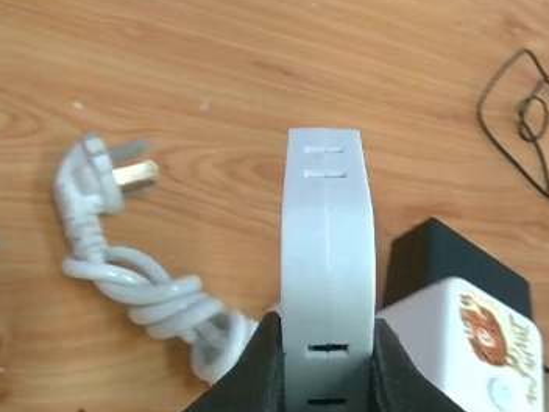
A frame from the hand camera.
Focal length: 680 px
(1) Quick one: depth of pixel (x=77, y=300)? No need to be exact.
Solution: about 0.27 m
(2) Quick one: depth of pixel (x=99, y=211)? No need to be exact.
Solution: about 0.27 m
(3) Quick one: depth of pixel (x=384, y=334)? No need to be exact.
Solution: about 0.13 m
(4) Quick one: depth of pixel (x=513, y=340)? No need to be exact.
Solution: about 0.26 m
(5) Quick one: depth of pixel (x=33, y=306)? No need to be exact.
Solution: about 0.26 m
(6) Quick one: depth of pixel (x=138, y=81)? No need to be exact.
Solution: about 0.33 m
